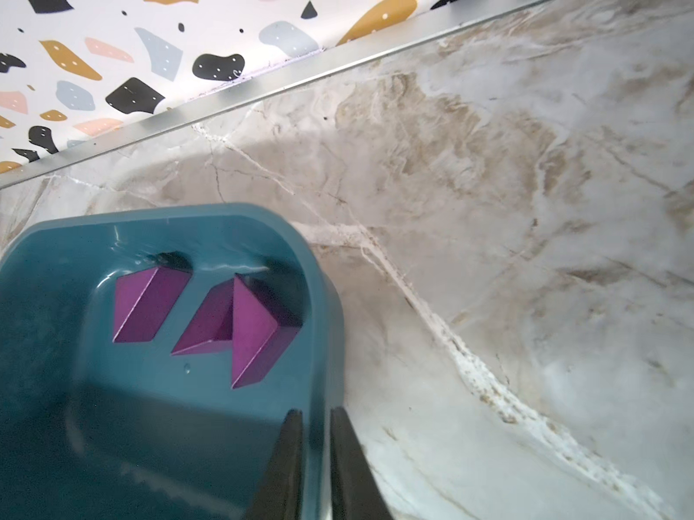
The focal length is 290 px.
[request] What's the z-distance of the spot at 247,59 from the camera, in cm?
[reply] Close to 24.0 cm.
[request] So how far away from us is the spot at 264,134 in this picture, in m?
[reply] Close to 0.214 m.
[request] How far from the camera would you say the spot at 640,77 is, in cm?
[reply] About 15.6 cm.
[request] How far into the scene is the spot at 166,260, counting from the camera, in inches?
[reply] Around 7.8 in.
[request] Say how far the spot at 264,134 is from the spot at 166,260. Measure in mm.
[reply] 113 mm or so.
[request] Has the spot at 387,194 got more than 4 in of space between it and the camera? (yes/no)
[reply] yes
